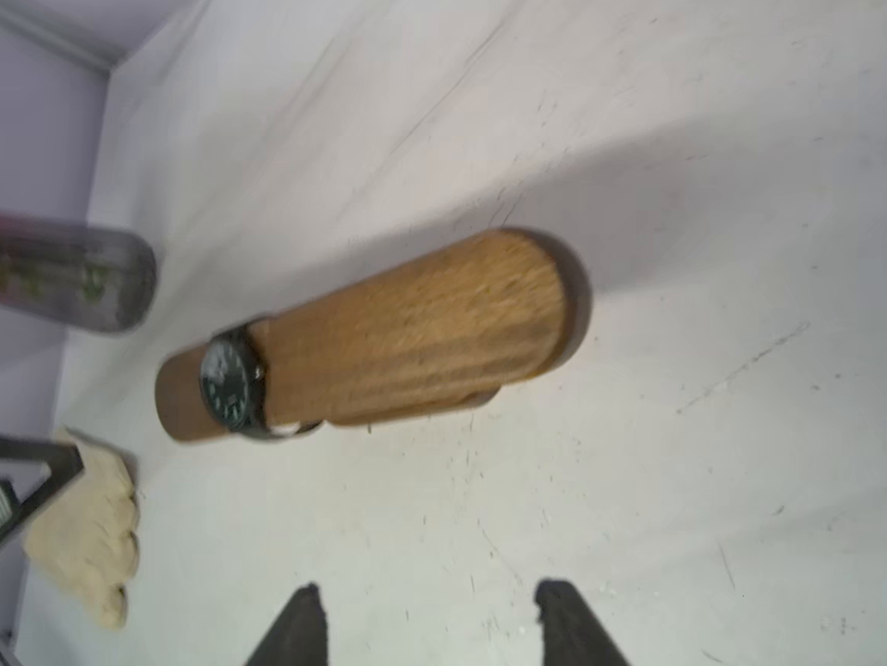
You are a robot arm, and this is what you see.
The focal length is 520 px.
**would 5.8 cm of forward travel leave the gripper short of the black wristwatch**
Yes.

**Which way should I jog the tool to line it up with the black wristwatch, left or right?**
left

